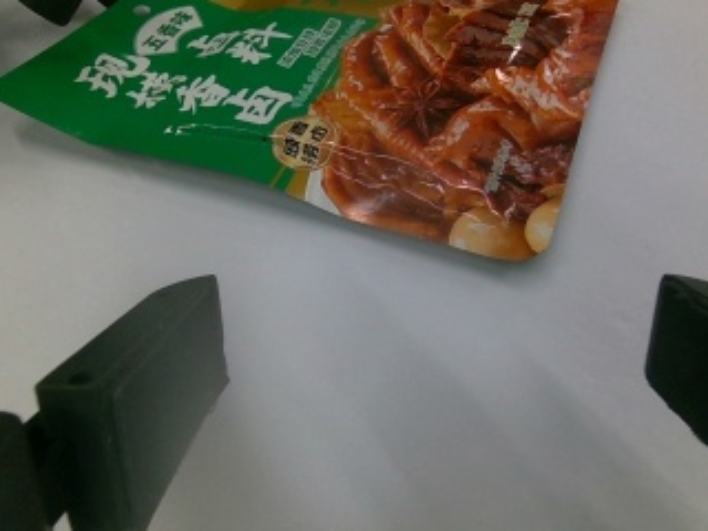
(1) At which pixel can you see the bag, and how far away, in millimeters? If something is missing from the image, reply "unknown".
Solution: column 441, row 122, 171mm
